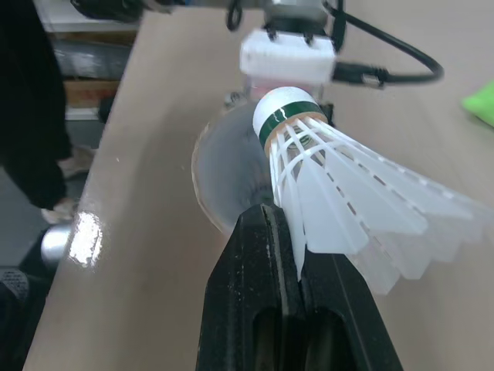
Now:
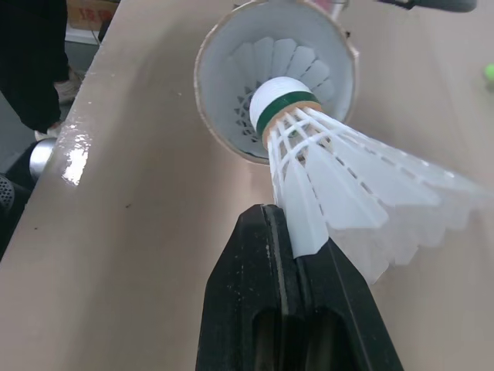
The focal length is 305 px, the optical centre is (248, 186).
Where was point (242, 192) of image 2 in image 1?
hidden
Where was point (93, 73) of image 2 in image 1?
[101, 158]
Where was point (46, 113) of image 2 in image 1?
[52, 190]
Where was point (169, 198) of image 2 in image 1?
[186, 273]
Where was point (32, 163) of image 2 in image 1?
[44, 249]
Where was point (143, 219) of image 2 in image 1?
[163, 299]
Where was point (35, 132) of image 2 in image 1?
[43, 211]
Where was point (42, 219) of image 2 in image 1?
[62, 313]
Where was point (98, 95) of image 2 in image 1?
[107, 179]
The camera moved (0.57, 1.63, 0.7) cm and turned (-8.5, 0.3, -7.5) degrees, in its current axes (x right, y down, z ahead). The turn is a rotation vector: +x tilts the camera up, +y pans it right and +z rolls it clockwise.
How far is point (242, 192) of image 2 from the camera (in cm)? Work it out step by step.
Match in image 1: hidden, so can't triangulate
Estimated depth ~ 24.3 cm
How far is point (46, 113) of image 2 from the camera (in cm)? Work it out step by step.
Match in image 1: (52, 190)
Lens distortion: small
With the camera's turn undone = (52, 190) rotated by (8.5, -0.3, 7.5) degrees = (51, 118)
Disparity in x = 51 - 46 = 5 px, too small to triangulate
Estimated depth ~ 91.2 cm
